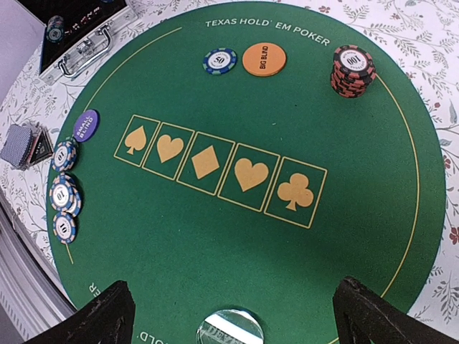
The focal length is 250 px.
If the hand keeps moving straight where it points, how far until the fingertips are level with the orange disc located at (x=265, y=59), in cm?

21.7 centimeters ahead.

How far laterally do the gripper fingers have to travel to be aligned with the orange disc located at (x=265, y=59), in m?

I'd say 0.038 meters right.

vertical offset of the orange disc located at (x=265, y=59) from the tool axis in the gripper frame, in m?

Go 0.093 meters up.

